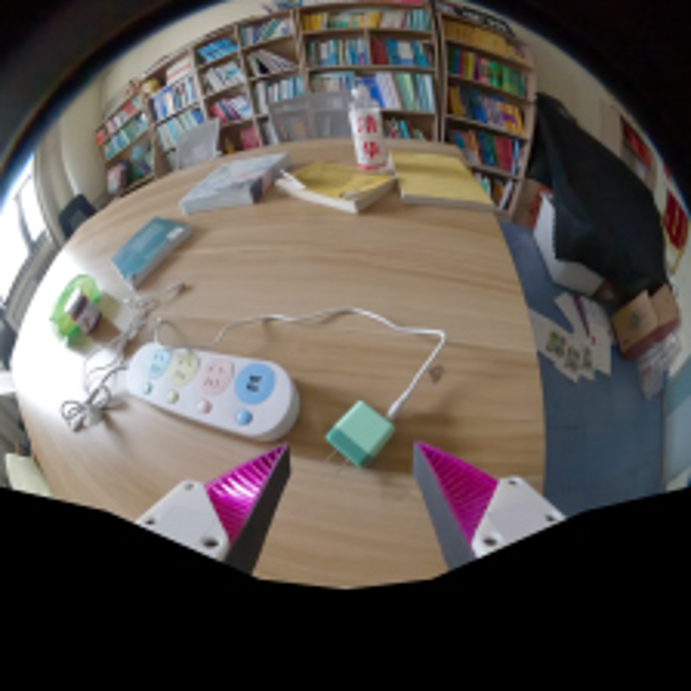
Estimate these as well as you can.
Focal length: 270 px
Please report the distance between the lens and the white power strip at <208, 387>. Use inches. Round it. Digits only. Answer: 9
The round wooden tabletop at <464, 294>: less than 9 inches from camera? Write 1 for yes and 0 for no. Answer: 0
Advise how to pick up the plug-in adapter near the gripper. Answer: Grip its sides, avoiding the prongs.
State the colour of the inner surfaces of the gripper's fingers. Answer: The inner surfaces of the gripper's fingers are bright magenta.
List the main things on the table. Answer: The table holds a power strip, a charger with a cable, several books, a bottle, a grey cord and a green ring-shaped item.
